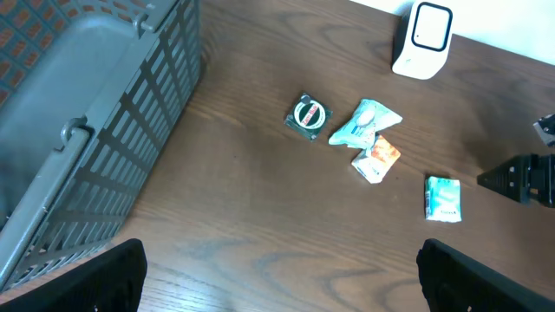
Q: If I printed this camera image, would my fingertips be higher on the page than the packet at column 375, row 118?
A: No.
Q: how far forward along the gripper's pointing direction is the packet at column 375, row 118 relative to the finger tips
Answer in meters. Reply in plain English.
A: Around 0.403 meters to go.
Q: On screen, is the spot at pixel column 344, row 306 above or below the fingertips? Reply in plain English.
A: In the picture, the spot at pixel column 344, row 306 is below the fingertips.
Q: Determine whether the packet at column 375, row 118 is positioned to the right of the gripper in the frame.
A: yes
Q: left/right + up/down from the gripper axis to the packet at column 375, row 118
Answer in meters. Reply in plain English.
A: Go 0.168 meters right and 0.085 meters down.
